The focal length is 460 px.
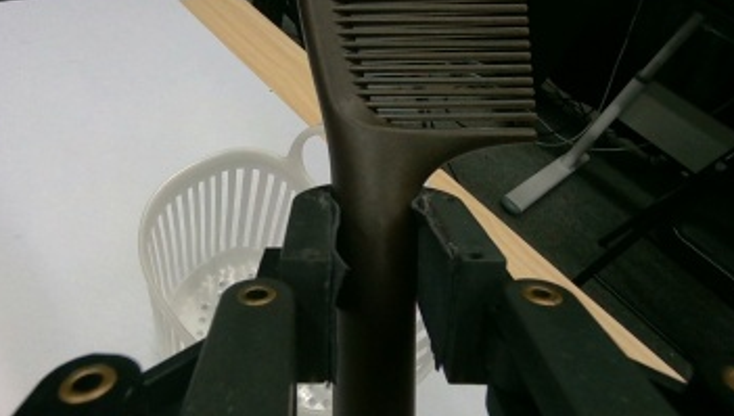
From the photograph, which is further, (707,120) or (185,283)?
(707,120)

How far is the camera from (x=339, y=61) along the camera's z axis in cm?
8.3

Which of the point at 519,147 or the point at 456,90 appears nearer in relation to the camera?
the point at 456,90

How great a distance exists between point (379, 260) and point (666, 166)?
188.6 centimetres

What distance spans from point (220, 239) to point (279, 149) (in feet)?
0.406

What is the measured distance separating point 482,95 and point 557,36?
154.1cm

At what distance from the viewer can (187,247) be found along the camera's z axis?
240 millimetres

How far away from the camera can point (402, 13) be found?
8.4 cm

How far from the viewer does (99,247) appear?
0.266 metres

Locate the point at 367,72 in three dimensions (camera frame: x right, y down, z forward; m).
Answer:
(0.000, -0.025, 0.083)

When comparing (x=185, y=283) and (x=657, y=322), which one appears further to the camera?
(x=657, y=322)

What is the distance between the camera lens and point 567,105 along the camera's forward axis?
1.708 meters

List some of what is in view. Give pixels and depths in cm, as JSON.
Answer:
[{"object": "dark comb", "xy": [385, 136], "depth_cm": 8.1}]

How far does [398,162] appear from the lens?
8.2 centimetres

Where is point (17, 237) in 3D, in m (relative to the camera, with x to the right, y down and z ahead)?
(-0.207, 0.018, 0.254)

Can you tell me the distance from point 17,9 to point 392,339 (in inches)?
18.43

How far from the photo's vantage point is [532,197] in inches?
55.56

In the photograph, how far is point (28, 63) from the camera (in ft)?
1.111
